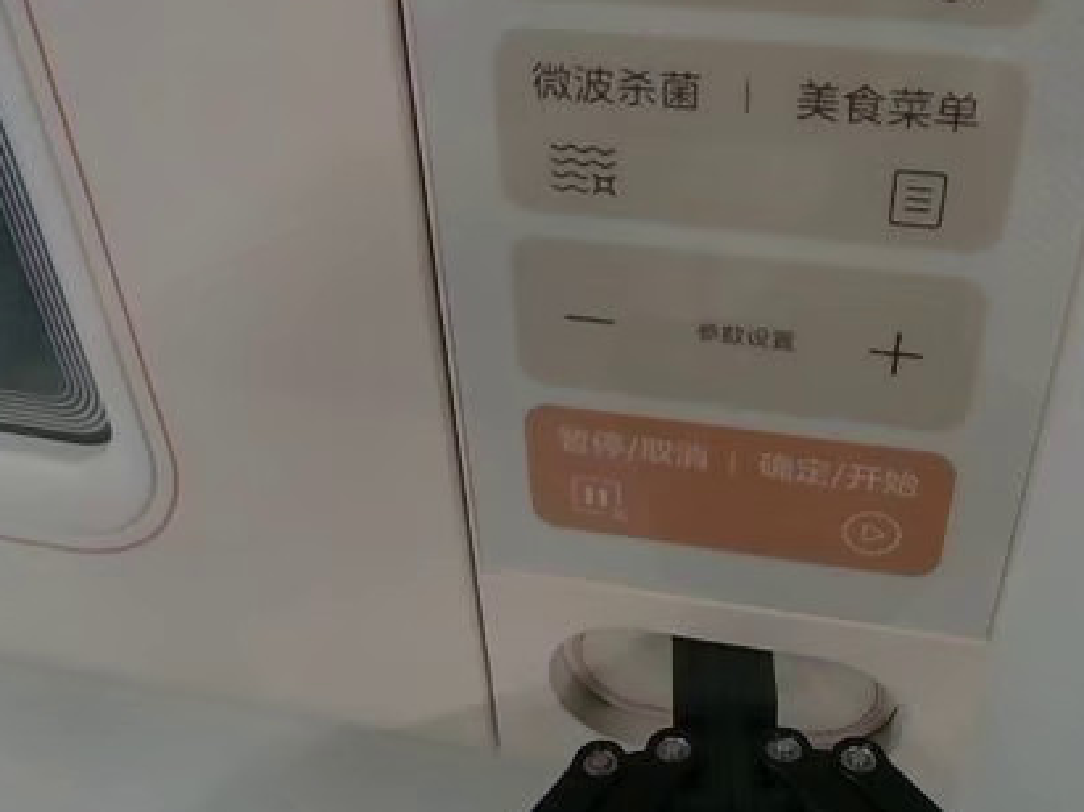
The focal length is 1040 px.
How long is the orange key (mm)?
58
From where this photo was taken, how far away is the control panel (mm)?
117
Let me know the depth of the button. Measure in mm.
171
